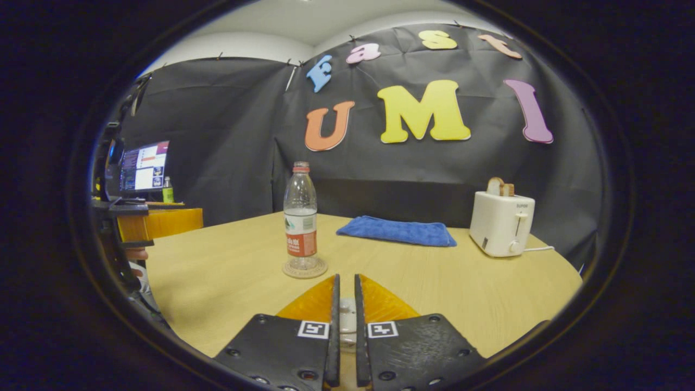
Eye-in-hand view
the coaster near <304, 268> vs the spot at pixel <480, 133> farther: The spot at pixel <480, 133>.
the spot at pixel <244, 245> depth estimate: 16.1 in.
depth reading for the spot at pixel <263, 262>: 12.9 in.
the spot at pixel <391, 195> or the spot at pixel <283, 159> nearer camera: The spot at pixel <391, 195>.
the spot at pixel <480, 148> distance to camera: 17.0 in.
